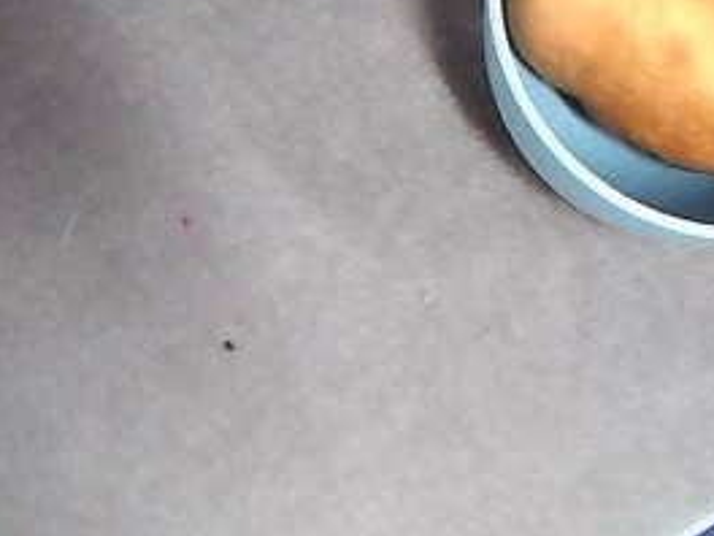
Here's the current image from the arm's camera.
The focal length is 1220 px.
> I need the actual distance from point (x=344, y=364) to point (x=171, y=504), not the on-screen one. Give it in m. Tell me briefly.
roughly 0.060m
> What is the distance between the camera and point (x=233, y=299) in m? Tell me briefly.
Its depth is about 0.338m.
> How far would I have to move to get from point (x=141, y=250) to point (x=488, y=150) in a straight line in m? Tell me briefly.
Straight line: 0.103m.
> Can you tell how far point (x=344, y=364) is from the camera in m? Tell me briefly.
Somewhere near 0.339m.
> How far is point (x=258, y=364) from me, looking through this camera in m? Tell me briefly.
0.335m from the camera.
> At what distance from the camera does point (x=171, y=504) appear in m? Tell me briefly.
It's roughly 0.323m from the lens.
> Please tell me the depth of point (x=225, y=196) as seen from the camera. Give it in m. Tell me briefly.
That's 0.344m.
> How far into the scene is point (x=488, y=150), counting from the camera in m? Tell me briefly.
Depth: 0.359m.
